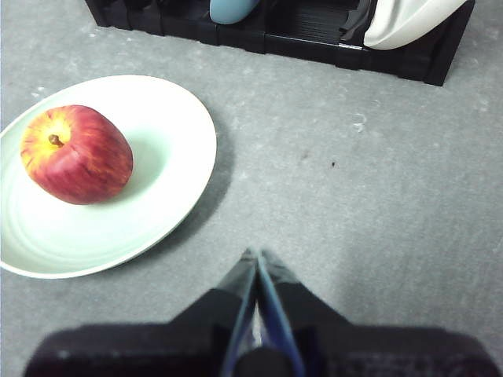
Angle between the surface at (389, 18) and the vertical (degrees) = 25
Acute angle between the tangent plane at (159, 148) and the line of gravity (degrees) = 82
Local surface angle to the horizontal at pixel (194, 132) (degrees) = 35
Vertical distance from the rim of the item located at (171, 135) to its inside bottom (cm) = 2.4
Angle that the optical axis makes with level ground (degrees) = 57
